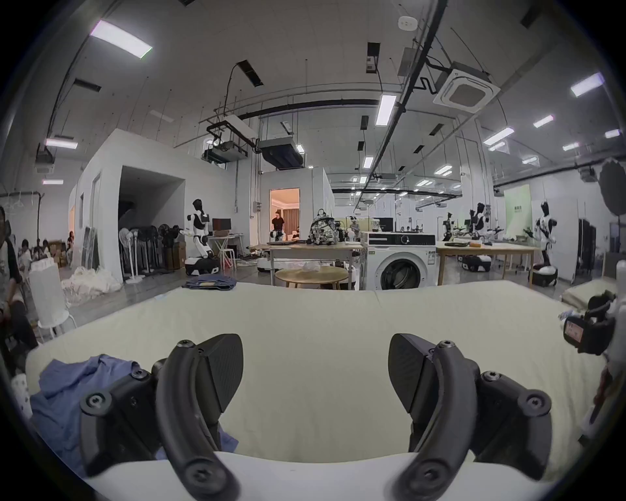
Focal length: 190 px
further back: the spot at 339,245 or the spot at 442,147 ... The spot at 442,147.
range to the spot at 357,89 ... 9.7 feet.
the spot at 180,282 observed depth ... 9.3 feet.
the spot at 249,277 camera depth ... 11.2 feet.
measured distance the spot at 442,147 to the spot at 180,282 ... 32.2 feet.
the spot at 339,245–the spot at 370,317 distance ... 3.4 feet.
